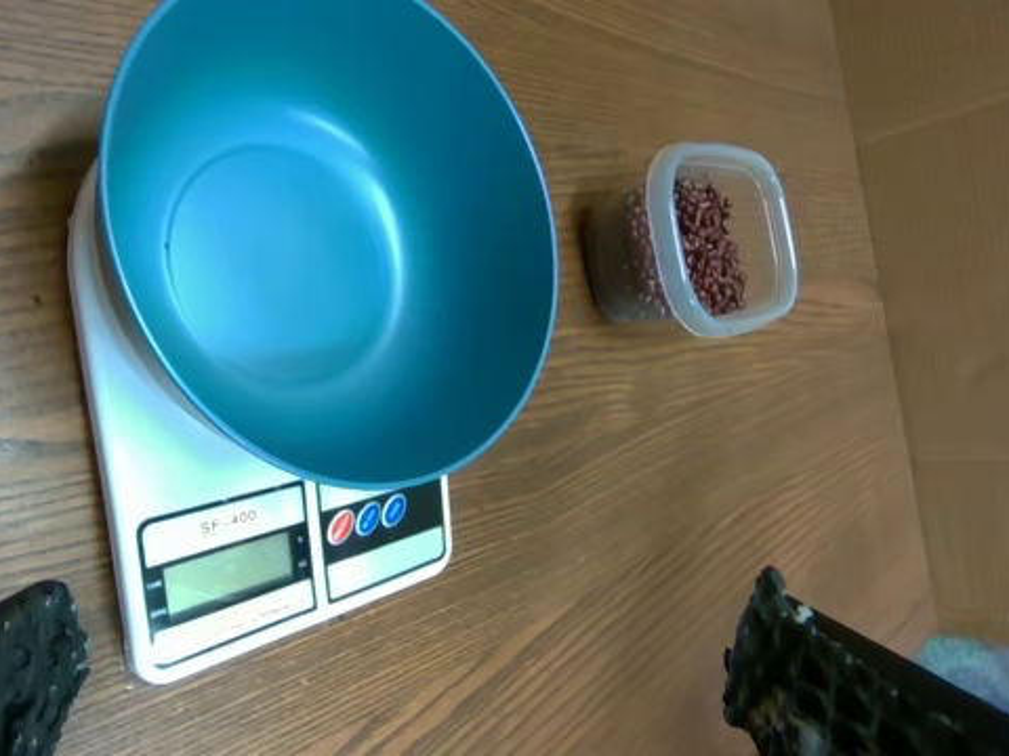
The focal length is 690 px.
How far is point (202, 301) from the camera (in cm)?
24.1
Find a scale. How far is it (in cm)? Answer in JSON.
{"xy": [259, 553], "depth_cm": 26.7}
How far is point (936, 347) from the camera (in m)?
0.79
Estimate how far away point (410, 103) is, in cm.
26.2
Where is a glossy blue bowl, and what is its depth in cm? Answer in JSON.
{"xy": [324, 206], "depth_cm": 27.4}
